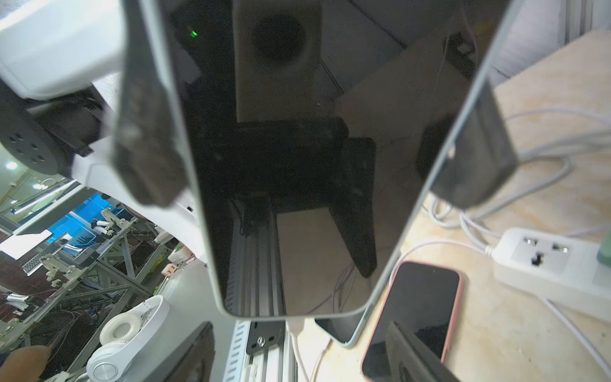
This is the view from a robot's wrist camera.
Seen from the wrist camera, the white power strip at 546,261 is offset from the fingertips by 219 millimetres to the right.
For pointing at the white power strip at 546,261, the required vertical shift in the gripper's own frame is down.
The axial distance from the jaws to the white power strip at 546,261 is 88 millimetres.
